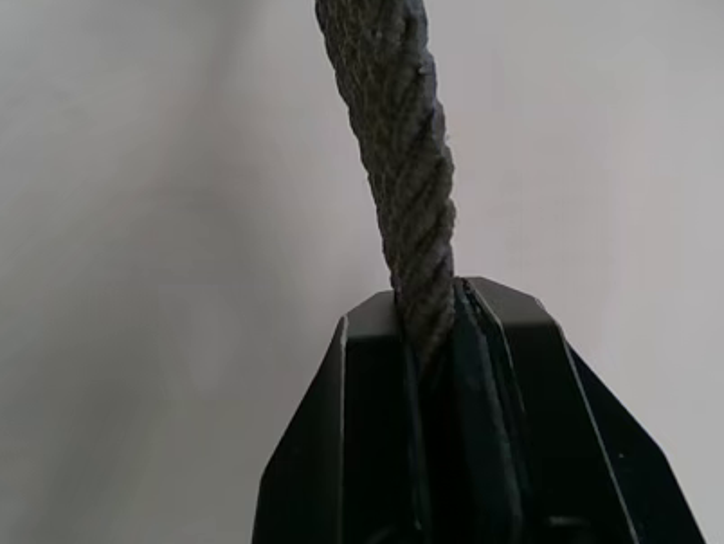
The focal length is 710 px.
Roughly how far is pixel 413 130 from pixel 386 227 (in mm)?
12

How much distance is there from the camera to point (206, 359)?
0.15 m

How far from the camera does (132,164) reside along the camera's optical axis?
0.16m

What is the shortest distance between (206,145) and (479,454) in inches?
4.74

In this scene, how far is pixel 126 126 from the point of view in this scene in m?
0.16

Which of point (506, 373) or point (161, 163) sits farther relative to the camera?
point (161, 163)

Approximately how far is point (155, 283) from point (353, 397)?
0.329 feet

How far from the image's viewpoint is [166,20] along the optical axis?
0.551 feet

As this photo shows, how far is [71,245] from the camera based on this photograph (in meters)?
0.16

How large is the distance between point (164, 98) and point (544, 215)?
0.309 ft

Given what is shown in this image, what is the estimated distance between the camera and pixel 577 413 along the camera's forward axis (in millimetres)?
63

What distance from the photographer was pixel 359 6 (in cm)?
7.0

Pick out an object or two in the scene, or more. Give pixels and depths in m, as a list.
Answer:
- woven strap (395, 74): 0.069 m

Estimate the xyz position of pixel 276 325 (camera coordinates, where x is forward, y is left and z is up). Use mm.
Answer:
(154, 19, -11)

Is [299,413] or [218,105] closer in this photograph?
[299,413]

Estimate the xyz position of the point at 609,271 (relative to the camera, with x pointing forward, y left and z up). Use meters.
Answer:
(0.164, -0.059, 0.000)

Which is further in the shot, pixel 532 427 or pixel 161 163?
pixel 161 163

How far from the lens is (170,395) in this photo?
14.8 centimetres
